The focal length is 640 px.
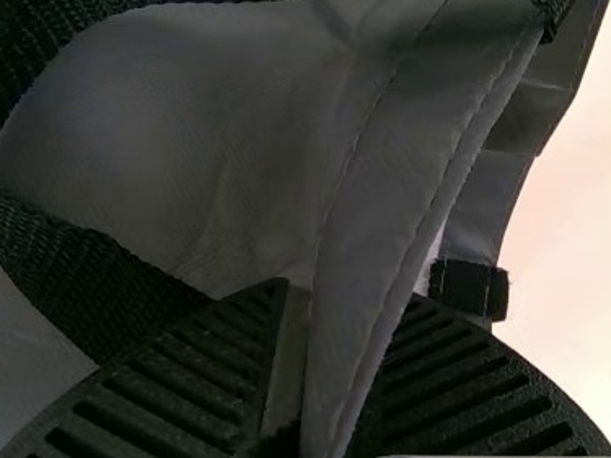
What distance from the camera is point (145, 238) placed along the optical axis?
21.5 cm

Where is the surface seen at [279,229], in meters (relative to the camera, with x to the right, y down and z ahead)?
(-0.009, 0.000, 0.226)

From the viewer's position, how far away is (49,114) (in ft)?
0.694

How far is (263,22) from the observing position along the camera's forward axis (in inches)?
9.32

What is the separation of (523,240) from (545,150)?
0.070 metres

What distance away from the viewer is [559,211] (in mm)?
410

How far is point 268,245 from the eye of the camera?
223 millimetres

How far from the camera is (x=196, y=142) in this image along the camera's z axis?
0.778 feet

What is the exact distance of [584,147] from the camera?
1.415 feet

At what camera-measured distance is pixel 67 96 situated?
0.214 m

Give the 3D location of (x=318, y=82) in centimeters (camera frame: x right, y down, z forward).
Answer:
(0.5, -5.4, 23.5)

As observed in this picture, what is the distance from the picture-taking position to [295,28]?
23.6 cm

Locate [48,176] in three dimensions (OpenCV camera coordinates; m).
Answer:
(-0.081, -0.016, 0.210)
